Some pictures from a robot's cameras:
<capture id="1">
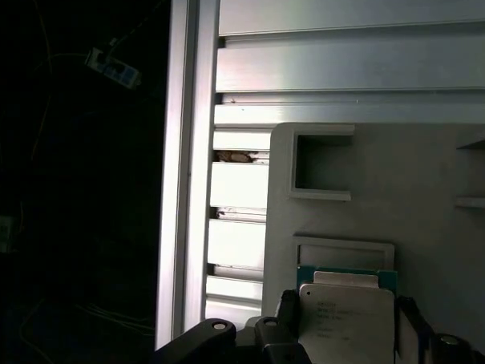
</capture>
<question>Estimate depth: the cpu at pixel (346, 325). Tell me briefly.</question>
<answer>Depth: 15.5 centimetres.</answer>
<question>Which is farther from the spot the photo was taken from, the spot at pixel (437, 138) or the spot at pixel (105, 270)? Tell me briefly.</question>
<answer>The spot at pixel (105, 270) is the more distant one.</answer>
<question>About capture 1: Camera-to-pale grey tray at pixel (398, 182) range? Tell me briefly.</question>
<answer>Estimated at 18.9 centimetres.</answer>
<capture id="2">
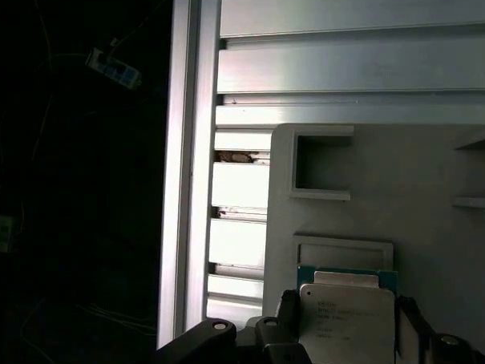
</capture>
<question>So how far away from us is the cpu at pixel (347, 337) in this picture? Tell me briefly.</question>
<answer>It's about 15.3 centimetres away.</answer>
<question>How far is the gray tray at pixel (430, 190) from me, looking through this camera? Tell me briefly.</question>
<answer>18.8 centimetres, roughly.</answer>
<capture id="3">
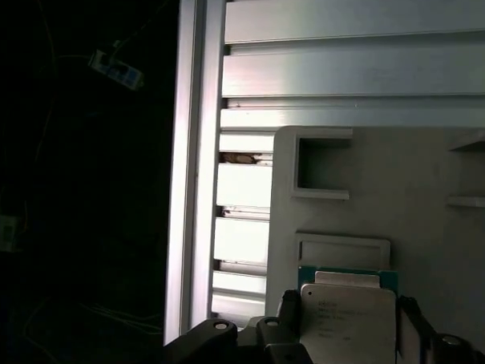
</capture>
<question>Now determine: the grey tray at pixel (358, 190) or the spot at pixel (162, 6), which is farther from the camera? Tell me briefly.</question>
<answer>The spot at pixel (162, 6) is more distant.</answer>
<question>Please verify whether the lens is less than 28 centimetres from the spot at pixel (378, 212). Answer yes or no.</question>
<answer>yes</answer>
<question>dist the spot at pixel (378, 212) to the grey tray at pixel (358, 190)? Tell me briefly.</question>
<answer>Roughly 1.8 centimetres in a straight line.</answer>
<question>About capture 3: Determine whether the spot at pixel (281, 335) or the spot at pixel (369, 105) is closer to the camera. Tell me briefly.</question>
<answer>the spot at pixel (281, 335)</answer>
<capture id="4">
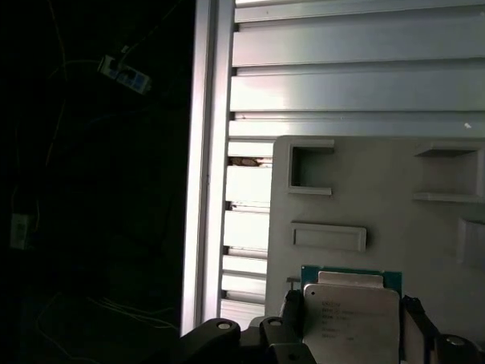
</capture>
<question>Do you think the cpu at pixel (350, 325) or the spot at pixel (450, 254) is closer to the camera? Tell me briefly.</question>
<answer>The cpu at pixel (350, 325) is nearer.</answer>
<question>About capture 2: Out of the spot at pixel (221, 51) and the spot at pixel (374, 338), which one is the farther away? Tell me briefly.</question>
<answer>The spot at pixel (221, 51) is more distant.</answer>
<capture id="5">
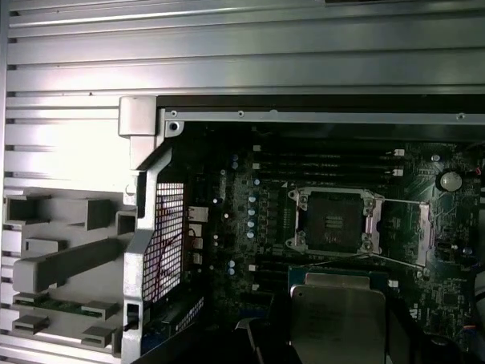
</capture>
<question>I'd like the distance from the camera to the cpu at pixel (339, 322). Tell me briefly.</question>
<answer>Approximately 13.1 centimetres.</answer>
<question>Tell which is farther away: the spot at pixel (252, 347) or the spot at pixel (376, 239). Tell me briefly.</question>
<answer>Probably the spot at pixel (376, 239).</answer>
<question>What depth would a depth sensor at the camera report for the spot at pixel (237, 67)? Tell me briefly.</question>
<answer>Somewhere near 39.3 centimetres.</answer>
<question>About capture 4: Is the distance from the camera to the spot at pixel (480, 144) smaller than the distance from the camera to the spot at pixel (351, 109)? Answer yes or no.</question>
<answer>yes</answer>
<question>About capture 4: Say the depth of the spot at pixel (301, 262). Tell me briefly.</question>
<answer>The depth is 25.8 centimetres.</answer>
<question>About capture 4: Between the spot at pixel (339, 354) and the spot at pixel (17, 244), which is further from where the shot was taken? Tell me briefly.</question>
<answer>The farther one is the spot at pixel (17, 244).</answer>
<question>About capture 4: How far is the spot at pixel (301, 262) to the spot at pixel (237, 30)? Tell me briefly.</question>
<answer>Roughly 20.9 centimetres in a straight line.</answer>
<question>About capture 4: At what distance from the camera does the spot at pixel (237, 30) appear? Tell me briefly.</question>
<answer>Roughly 28.5 centimetres from the viewpoint.</answer>
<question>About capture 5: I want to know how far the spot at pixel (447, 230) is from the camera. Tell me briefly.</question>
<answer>It's 33.1 centimetres away.</answer>
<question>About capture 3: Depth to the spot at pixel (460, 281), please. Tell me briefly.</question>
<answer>Somewhere near 19.2 centimetres.</answer>
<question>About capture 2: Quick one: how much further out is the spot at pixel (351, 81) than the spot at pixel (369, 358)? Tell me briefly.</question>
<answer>Just about 5.5 centimetres.</answer>
